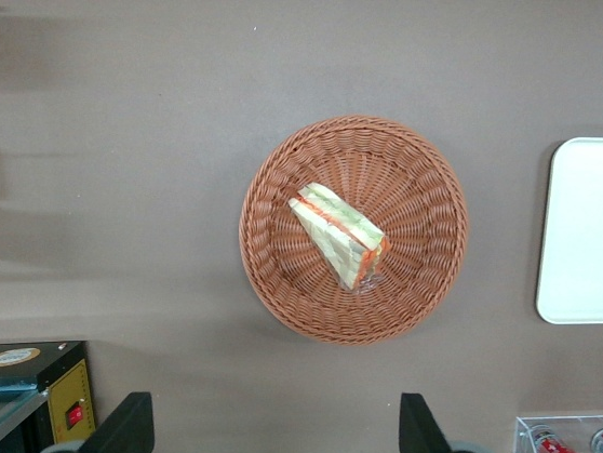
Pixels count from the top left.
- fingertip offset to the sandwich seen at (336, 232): 43 mm right, then 35 mm up, then 330 mm forward
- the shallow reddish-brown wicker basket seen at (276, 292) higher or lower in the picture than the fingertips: higher
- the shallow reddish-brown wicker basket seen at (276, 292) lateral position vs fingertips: 32 mm left
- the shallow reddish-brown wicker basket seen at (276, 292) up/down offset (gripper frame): 50 mm down
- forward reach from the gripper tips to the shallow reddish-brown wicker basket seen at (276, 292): 396 mm
